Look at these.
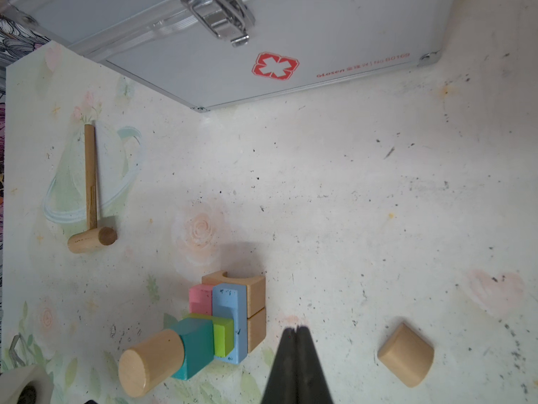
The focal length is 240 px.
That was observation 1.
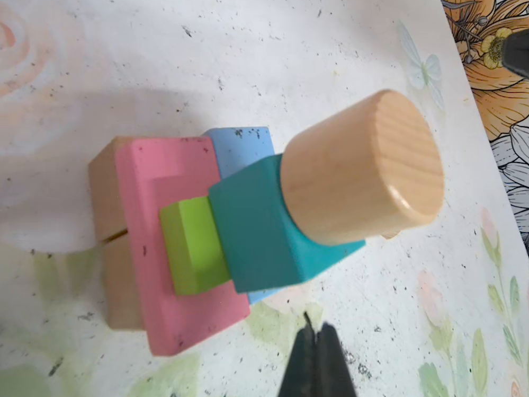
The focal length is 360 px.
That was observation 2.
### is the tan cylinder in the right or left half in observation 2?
Right

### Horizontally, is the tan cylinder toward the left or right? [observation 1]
Left

